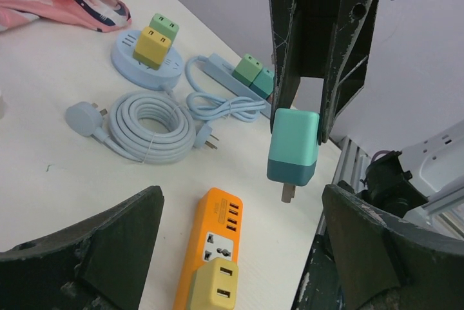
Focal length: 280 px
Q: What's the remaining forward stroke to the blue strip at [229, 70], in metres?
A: 0.391 m
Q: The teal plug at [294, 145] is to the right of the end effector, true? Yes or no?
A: yes
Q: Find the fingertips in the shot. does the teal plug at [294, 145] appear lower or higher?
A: higher
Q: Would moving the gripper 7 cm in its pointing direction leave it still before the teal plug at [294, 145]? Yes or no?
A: no
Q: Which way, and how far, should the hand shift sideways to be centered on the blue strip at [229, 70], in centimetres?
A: 2.9 cm to the left
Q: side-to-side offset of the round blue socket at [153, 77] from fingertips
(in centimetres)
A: 13.4 cm to the left
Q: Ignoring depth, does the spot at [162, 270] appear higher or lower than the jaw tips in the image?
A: lower
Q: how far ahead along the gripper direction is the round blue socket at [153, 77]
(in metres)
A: 0.273 m
